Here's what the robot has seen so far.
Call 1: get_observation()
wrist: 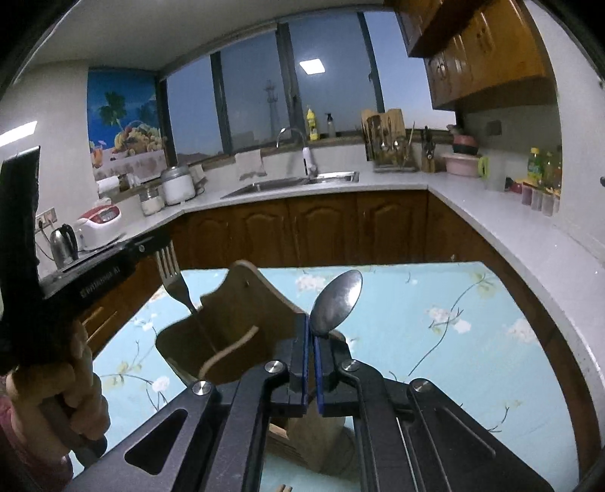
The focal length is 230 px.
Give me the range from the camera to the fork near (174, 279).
18.0 cm or so.

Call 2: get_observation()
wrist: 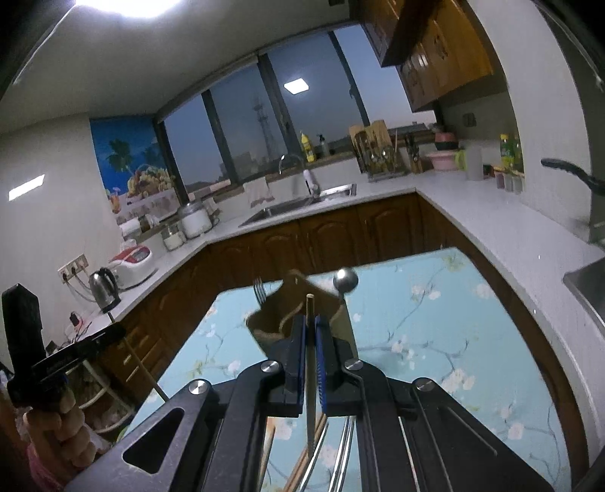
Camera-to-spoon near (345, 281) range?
I'd say 31.4 cm.

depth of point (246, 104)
It's 173.4 cm away.

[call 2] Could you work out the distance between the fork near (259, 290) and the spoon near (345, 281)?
Around 14.8 cm.

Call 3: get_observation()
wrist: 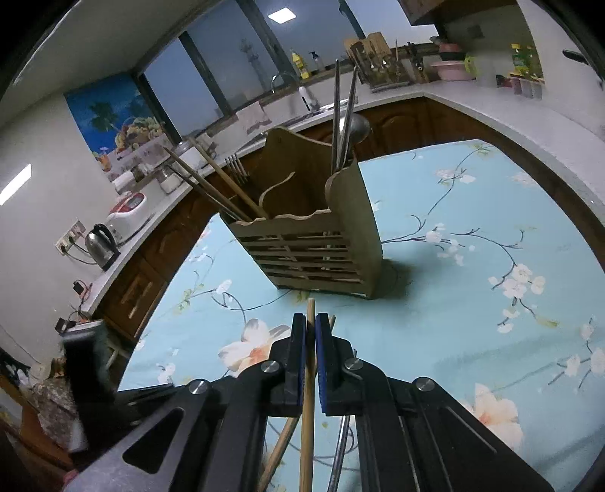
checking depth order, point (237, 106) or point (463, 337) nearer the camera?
Point (463, 337), by the look of it.

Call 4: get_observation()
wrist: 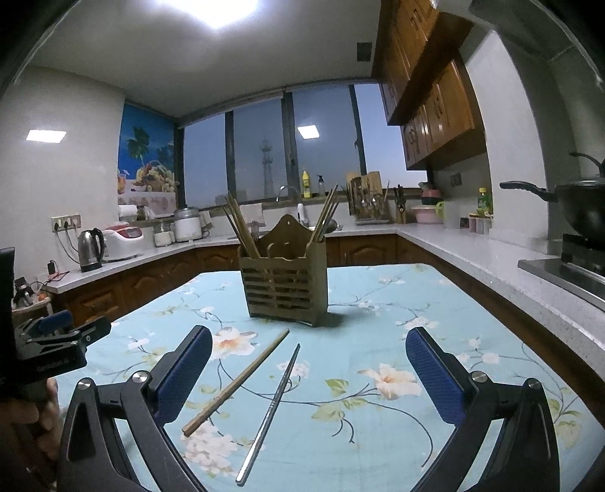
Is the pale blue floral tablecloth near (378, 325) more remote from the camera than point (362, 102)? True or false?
false

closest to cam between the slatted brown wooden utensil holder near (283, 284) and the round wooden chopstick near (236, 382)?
Closer: the round wooden chopstick

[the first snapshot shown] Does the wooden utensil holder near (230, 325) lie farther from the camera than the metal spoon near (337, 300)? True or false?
true

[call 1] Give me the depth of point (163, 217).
Maybe 124.1 cm.

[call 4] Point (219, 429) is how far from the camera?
Close to 16.6 cm.

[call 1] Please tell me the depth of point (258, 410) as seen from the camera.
That's 5.7 cm.

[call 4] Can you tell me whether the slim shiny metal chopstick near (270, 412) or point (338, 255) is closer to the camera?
The slim shiny metal chopstick near (270, 412), it seems.

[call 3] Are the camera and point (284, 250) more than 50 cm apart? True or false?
false

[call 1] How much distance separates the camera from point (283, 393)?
7.1 cm or so.

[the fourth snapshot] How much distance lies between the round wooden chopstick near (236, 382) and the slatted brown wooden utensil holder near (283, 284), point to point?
About 18.6 cm, straight-line.

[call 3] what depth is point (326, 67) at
The depth is 125.8 cm.

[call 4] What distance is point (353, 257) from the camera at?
Maybe 142.4 cm.

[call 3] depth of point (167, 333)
The depth is 35.5 cm.

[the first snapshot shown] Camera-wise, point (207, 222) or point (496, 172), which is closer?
Point (496, 172) is nearer the lens.

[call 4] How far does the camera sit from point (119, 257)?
107.0 cm or so.

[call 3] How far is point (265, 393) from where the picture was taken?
About 6.9 cm.

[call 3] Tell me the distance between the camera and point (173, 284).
Roughly 48.2 cm from the viewpoint.

